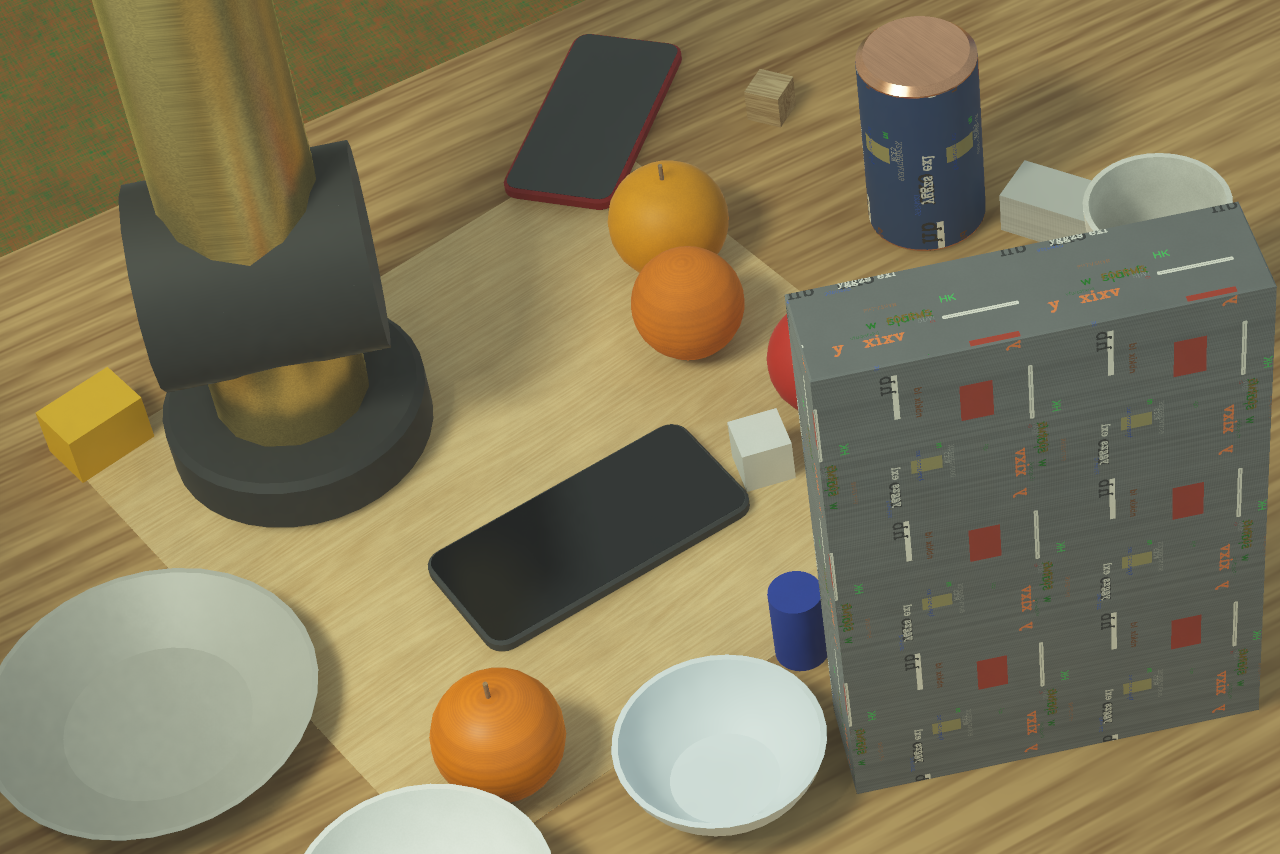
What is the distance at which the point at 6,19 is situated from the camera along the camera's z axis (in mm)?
3149

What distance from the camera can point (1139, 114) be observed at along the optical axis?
1810 mm

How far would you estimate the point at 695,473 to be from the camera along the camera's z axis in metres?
1.65

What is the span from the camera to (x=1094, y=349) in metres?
1.31

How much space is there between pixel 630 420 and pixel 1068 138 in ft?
1.05

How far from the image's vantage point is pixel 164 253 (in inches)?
61.74

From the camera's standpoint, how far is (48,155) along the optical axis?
9.835 ft

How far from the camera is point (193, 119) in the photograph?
1508 mm

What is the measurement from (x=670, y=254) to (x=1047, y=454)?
38.7 cm

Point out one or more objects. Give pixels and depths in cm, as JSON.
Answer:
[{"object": "block", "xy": [761, 449], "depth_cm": 162.9}, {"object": "bowl", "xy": [719, 744], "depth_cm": 153.1}]

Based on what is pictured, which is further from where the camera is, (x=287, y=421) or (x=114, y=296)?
(x=114, y=296)

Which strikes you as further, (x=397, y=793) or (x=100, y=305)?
(x=100, y=305)

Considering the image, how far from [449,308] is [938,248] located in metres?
0.28

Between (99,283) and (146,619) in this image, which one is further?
(99,283)

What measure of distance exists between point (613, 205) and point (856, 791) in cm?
39.8

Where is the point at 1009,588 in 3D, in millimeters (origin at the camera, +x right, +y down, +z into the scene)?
(167, 73, 1414)

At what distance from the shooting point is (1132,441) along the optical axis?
4.450ft

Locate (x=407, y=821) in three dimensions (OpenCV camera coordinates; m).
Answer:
(-0.111, 0.188, 1.495)
